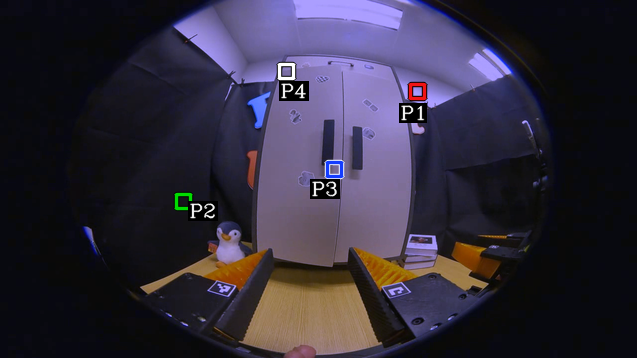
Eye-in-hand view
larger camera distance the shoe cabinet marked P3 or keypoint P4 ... Keypoint P4
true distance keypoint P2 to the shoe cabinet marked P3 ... 77.3 centimetres
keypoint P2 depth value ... 59.5 centimetres
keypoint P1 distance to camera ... 111.9 centimetres
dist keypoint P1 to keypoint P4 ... 139.8 centimetres
